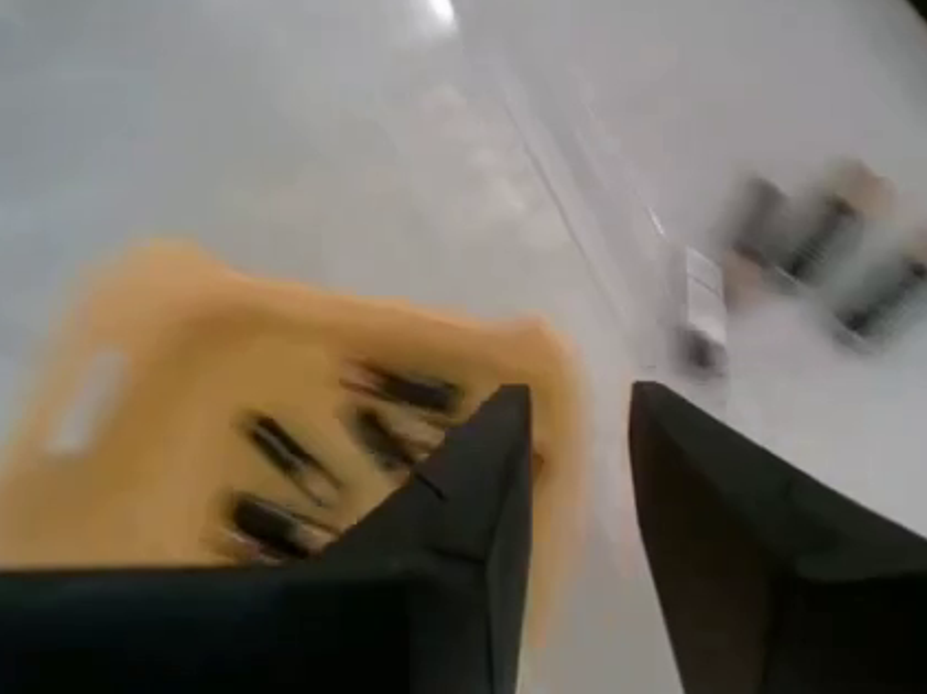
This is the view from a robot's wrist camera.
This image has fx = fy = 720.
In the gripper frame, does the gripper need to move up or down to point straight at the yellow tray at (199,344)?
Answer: down
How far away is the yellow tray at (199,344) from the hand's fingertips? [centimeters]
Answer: 17.1
